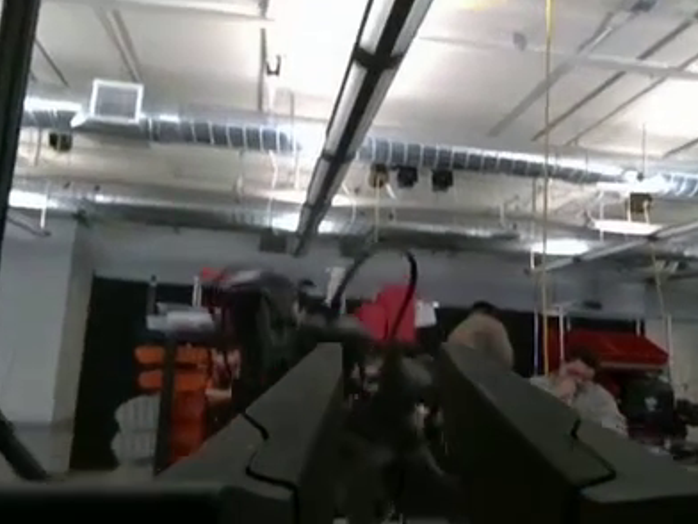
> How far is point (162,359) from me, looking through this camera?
8.4 feet
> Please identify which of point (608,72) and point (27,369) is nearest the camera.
Point (608,72)
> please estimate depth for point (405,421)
1.6 feet
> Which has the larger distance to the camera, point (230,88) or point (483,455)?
Point (230,88)
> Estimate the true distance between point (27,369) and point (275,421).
17.1 feet
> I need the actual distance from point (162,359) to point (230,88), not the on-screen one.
6.6 feet
